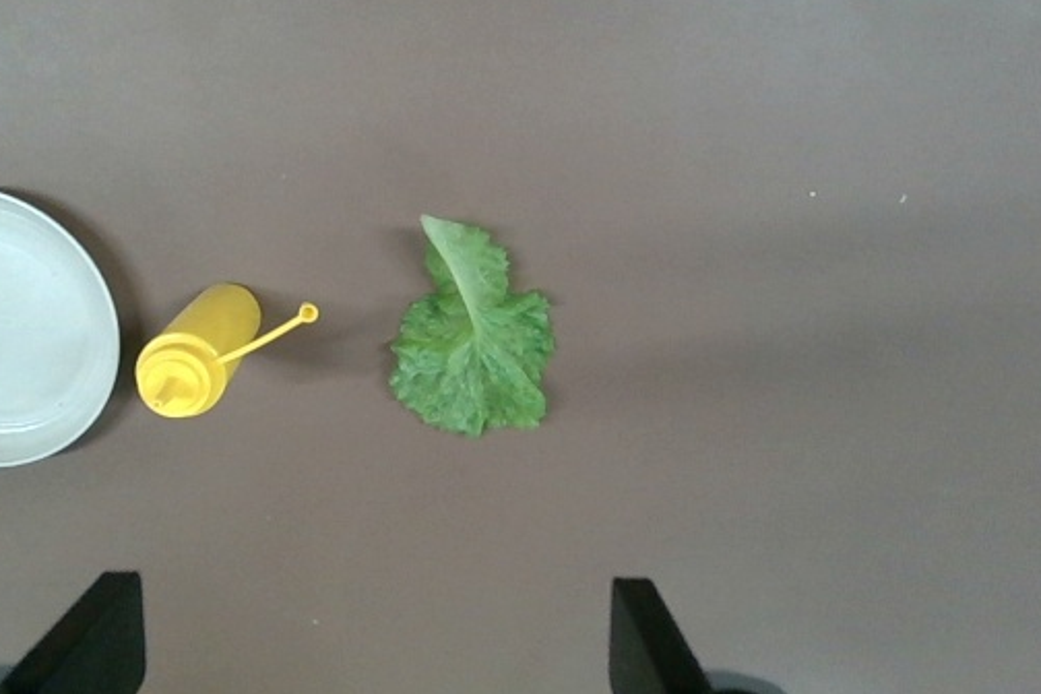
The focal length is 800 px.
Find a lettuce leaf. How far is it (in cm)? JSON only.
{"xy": [476, 343], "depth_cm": 54.8}
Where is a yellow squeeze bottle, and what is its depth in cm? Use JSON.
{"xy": [186, 368], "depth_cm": 41.4}
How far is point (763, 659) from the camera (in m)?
0.64
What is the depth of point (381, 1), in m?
0.51
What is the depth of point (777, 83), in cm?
53.1
